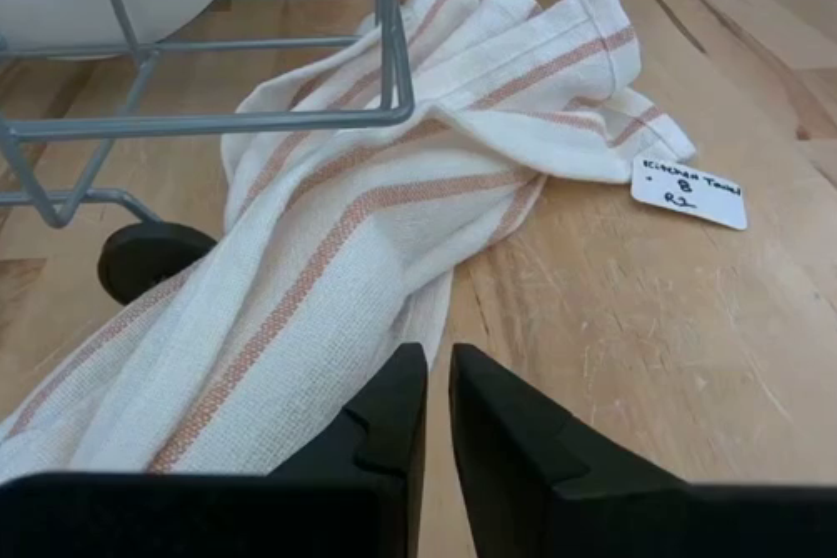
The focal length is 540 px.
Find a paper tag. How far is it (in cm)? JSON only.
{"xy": [692, 192], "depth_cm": 24.4}
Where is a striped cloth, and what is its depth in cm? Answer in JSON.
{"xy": [332, 222], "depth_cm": 17.3}
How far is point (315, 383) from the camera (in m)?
0.144
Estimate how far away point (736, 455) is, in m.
0.167
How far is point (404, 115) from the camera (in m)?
0.149
